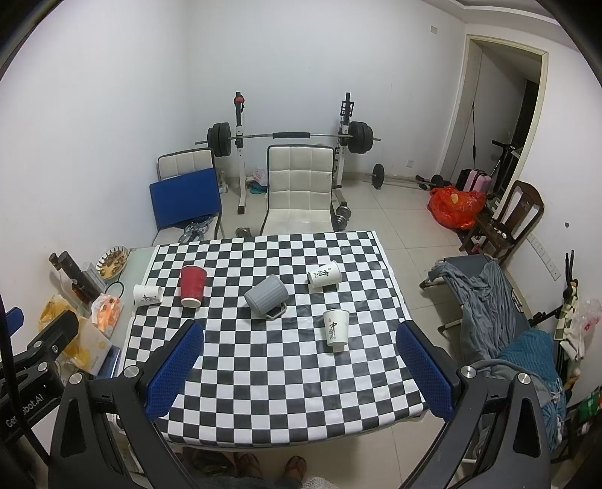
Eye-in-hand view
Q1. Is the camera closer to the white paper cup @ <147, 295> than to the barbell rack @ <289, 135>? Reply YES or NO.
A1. YES

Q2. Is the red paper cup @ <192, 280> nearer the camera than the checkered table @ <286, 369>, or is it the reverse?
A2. the checkered table

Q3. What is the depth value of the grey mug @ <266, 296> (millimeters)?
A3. ~619 mm

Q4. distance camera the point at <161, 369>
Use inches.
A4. ~2.8 in

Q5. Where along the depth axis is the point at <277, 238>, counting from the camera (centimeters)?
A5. ~88.2 cm

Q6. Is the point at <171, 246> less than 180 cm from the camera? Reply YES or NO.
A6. YES

